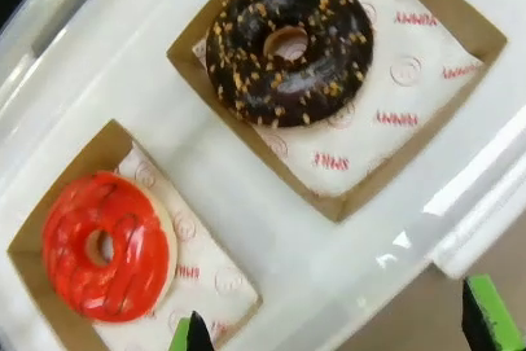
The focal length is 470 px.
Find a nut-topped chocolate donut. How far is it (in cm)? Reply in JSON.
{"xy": [270, 90], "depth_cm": 23.5}
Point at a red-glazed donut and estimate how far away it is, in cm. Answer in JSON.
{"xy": [117, 290], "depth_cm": 24.8}
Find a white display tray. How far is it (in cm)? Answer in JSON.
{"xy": [324, 275], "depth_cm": 25.5}
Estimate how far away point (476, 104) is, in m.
0.243
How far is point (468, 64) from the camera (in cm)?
24.2
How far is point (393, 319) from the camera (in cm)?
25.0
